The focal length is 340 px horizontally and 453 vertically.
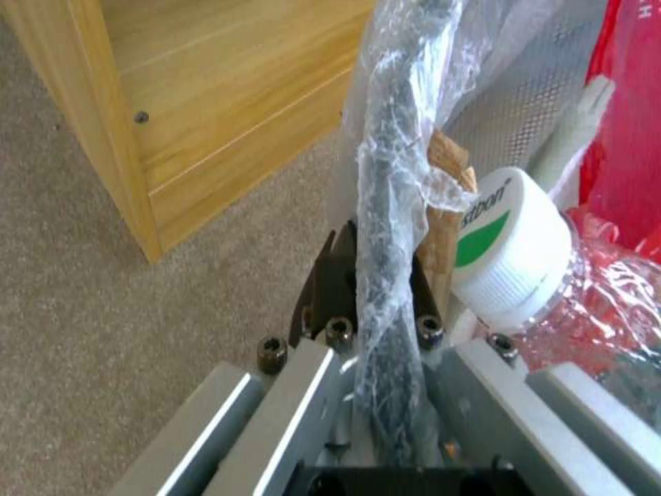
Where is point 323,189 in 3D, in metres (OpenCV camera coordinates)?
(-0.008, -0.064, 0.476)

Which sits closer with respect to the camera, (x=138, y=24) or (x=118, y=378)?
(x=118, y=378)

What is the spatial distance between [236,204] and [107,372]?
197 mm

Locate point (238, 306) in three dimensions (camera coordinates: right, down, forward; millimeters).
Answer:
(-103, 47, 379)

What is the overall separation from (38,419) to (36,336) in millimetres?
61

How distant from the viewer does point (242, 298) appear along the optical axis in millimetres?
384

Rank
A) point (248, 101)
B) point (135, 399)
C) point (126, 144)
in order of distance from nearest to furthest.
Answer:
point (126, 144) < point (135, 399) < point (248, 101)

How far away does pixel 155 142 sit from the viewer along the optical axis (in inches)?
12.92

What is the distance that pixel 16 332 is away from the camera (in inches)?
12.44

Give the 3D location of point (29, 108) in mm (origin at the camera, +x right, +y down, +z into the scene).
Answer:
(-372, -132, 410)

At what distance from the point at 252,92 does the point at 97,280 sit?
0.23 meters

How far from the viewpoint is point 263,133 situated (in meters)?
0.39

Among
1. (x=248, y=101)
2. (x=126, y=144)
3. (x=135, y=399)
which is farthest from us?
(x=248, y=101)

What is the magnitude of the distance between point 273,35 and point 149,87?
0.545ft

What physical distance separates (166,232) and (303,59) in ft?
0.77

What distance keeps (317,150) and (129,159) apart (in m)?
0.28

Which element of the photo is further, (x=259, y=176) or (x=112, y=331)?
(x=259, y=176)

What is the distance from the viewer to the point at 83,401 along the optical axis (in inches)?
12.04

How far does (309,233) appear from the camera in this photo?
0.44 meters

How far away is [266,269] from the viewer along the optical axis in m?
0.41

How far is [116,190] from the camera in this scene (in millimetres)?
336

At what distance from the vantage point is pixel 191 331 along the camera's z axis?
35.5 centimetres

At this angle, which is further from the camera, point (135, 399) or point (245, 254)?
point (245, 254)
